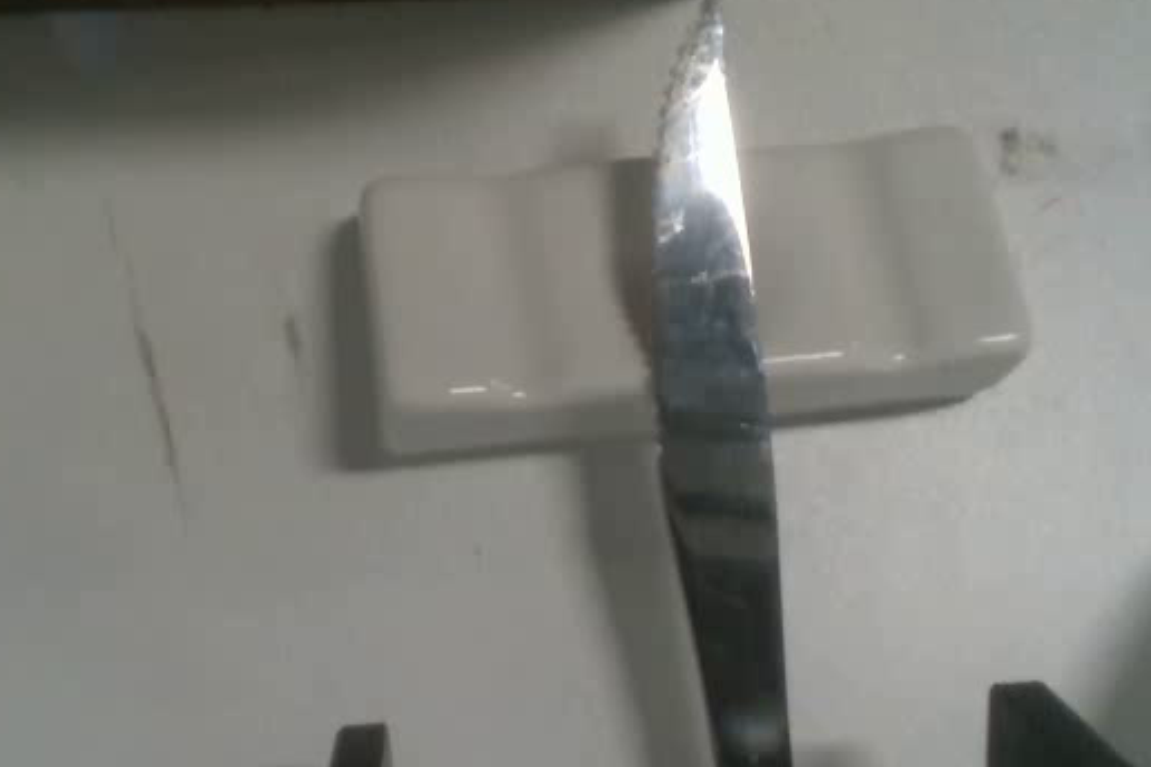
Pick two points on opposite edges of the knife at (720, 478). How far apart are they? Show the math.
Actual span ≈ 1.6 cm
Edge pixels: (662, 483), (773, 474)
Apparent span = sqrt((773 - 662)^2 + (483 - 474)^2) = 111 px
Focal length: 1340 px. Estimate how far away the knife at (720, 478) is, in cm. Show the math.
Depth = focal length * actual span / apparent span = 1340 * 1.6 / 111 = 19.3 cm
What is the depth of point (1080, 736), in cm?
15.1
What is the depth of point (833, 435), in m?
0.216
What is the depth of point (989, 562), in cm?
21.4
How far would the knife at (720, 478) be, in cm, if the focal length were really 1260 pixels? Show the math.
Depth = focal length * actual span / apparent span = 1260 * 1.6 / 111 = 18.2 cm
